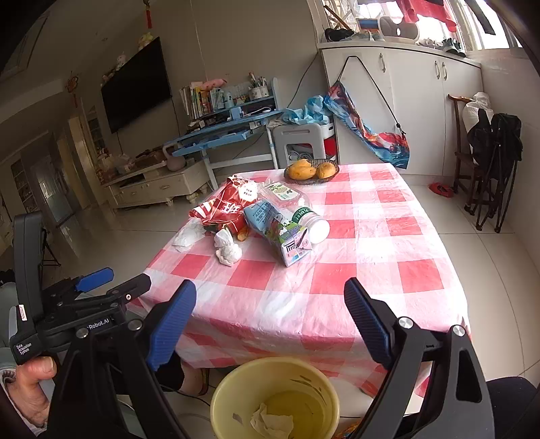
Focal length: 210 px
Prompt: What's the distance to the point at 300,133 from the camera position? No need to be exact.
Response: approx. 1.20m

Prompt: What's the distance to the yellow bin located at 275,398 from the camera position? No need to be exact.
Response: approx. 0.42m

Prompt: What's the distance to the point at 251,160 from the camera position? No need to be exact.
Response: approx. 1.51m

Prompt: What's the distance to the point at 115,279 from the camera position? No need to be exact.
Response: approx. 1.04m

Prompt: What's the distance to the point at 254,145 from the camera position? No need to be exact.
Response: approx. 1.59m

Prompt: What's the distance to the point at 239,113 from the camera position? No need to be exact.
Response: approx. 1.16m

